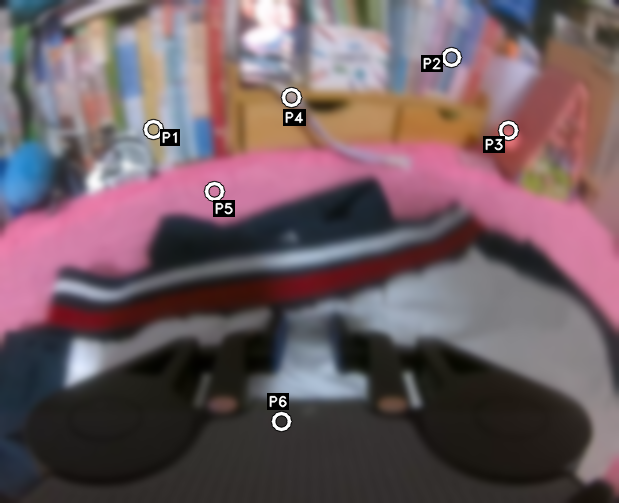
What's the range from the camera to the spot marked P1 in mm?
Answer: 311 millimeters
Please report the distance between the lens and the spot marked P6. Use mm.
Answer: 53 millimeters
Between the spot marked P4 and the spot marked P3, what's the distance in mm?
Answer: 362 millimeters
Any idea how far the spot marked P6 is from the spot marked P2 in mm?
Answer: 574 millimeters
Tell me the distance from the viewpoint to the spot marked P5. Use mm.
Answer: 292 millimeters
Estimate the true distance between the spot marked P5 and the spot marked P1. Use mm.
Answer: 140 millimeters
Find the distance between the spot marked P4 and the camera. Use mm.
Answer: 309 millimeters
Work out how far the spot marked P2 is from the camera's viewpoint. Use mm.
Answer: 388 millimeters
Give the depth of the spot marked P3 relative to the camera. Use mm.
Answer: 367 millimeters
